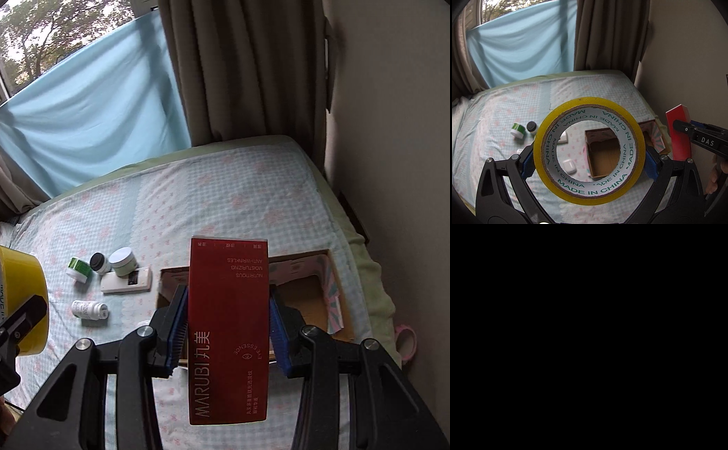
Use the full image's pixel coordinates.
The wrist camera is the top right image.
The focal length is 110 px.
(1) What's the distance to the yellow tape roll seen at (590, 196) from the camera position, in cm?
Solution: I'd say 6.2 centimeters.
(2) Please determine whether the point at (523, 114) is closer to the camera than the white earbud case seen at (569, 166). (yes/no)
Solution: no
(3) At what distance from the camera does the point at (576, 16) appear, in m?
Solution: That's 0.533 meters.
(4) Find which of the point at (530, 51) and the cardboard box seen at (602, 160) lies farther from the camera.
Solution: It's the point at (530, 51).
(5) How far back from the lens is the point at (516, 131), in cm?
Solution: Somewhere near 38.4 centimeters.
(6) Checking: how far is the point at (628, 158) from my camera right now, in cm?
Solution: Estimated at 8.7 centimeters.
